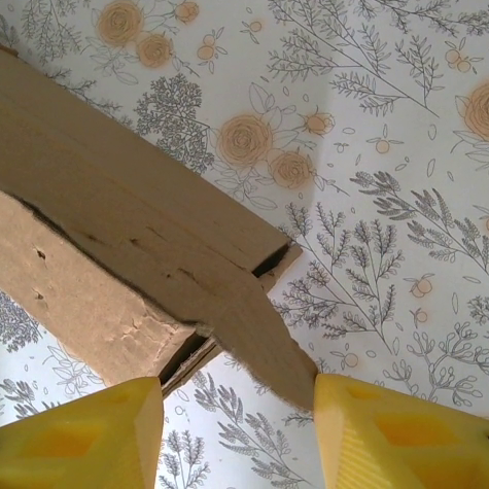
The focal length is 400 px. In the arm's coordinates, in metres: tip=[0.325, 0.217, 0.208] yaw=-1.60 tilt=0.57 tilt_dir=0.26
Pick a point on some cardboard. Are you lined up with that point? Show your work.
Cardboard: pixel (64, 244)
Where the gripper would land: (285, 321)
Error right in the image: about -0.058 m
Error up in the image: about 0.039 m
Image right, in the arm's axes = (cos(yaw), sin(yaw)) = (cos(-1.60), sin(-1.60)) = (-0.029, -1.000)
Image up, in the arm's axes = (-sin(yaw), cos(yaw)) = (1.000, -0.029)
Move = error right * image right + error up * image up = -0.058 * (-0.029, -1.000) + 0.039 * (1.000, -0.029) = (0.041, 0.057) m
Goal = tip + move = (0.325, 0.217) + (0.041, 0.057) = (0.366, 0.274) m
Length of the move = sqrt(0.041^2 + 0.057^2) = 0.070 m
Lined up (within 0.02 m)? 0.070 >= 0.02, so no
